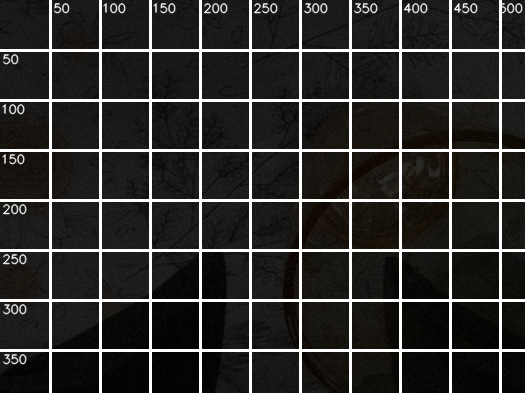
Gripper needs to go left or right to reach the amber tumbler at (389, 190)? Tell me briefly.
Hmm, right.
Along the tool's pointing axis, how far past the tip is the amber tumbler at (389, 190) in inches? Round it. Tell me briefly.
About 2 inches.
